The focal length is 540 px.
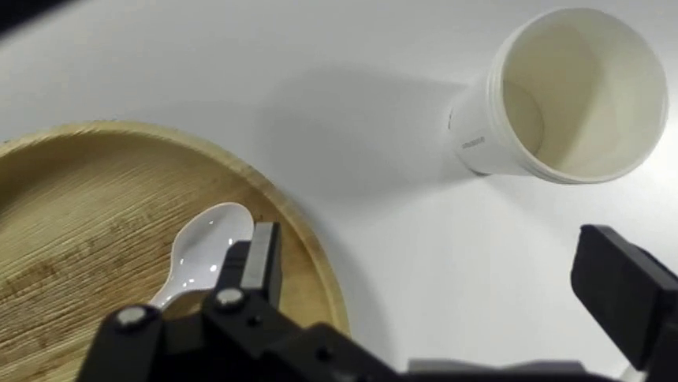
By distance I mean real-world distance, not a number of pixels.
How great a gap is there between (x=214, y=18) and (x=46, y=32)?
3.81 inches

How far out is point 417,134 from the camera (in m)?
0.329

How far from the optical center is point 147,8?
1.026 feet

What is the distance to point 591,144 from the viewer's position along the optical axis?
281mm

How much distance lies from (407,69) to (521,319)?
0.543 ft

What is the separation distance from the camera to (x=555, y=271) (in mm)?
336

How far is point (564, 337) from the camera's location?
0.334 metres

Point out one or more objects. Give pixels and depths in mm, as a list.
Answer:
- upright white cup (609,98): 283 mm
- plate (26,224): 294 mm
- spoon (207,245): 295 mm

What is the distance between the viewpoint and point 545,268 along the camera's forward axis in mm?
335

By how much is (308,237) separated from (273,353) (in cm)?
19.4

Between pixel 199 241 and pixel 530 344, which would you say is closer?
pixel 199 241

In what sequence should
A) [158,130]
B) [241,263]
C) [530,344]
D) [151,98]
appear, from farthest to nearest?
[530,344] → [151,98] → [158,130] → [241,263]

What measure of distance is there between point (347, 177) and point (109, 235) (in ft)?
0.456

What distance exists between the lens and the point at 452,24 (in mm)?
337

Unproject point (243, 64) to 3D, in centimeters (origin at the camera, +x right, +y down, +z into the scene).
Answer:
(-5.7, -7.6, 31.8)

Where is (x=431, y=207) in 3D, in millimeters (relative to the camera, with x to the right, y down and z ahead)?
(56, 10, 328)

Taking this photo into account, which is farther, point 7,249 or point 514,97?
point 514,97

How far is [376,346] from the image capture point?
0.319m
